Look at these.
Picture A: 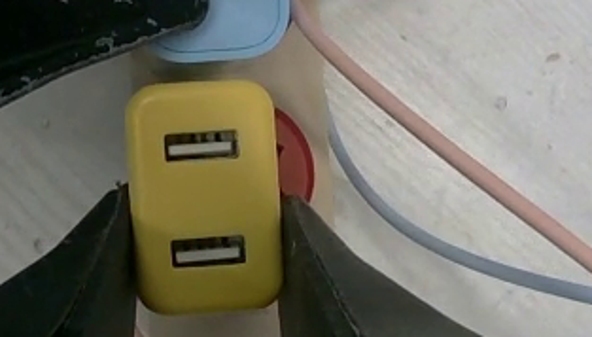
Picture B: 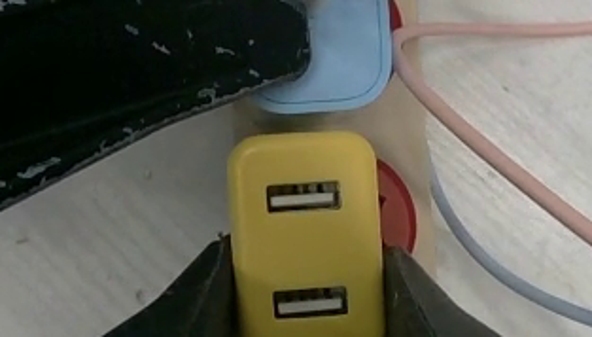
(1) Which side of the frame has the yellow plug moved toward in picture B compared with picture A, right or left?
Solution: Right.
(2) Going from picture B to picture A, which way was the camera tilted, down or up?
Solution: Down.
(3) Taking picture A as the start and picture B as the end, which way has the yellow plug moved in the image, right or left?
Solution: Right.
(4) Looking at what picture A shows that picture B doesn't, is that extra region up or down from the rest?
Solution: Down.
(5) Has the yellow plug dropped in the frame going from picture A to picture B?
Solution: Yes.
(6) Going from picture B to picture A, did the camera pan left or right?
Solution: Right.
